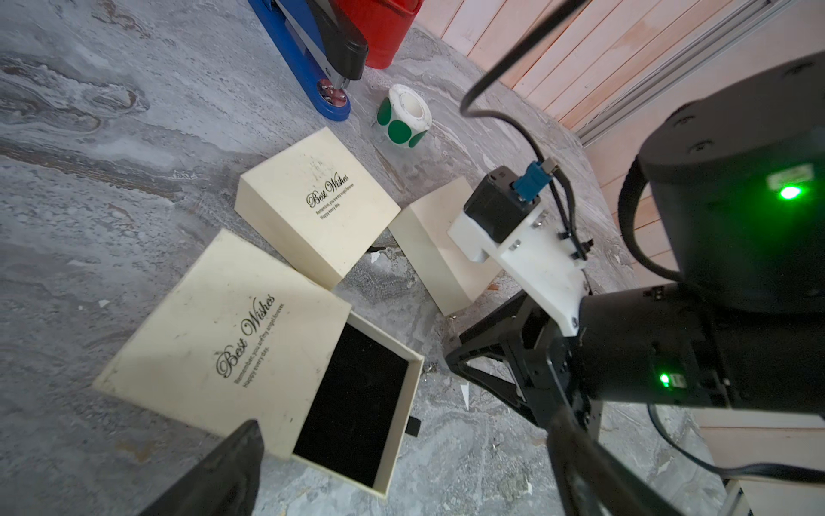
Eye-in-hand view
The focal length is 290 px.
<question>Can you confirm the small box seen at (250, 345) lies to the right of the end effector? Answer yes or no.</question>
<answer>No.</answer>
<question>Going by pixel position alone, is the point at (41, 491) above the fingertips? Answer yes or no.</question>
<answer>No.</answer>
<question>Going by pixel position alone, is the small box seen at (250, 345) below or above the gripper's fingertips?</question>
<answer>Above.</answer>
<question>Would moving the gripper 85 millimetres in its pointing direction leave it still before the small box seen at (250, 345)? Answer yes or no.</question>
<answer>No.</answer>
